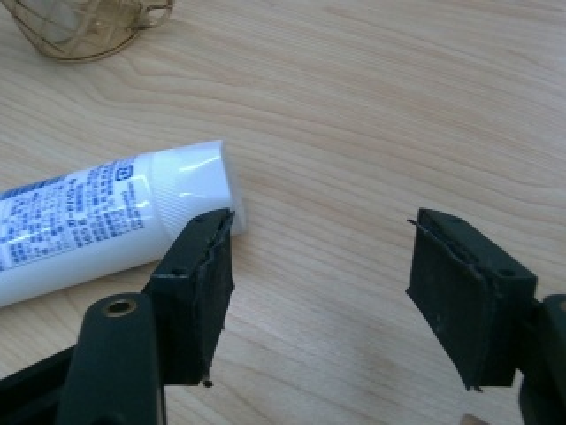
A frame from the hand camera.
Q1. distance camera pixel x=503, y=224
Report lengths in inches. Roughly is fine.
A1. That's 6 inches.

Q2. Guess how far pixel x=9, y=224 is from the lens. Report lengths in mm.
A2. I'd say 132 millimeters.

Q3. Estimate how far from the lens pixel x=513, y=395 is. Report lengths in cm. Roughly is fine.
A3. About 12 centimeters.

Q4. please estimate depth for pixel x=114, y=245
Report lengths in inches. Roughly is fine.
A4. 5 inches or so.

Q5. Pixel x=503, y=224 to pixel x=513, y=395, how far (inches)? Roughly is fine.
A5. It's about 3 inches.

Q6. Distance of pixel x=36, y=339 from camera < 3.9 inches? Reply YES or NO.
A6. NO.

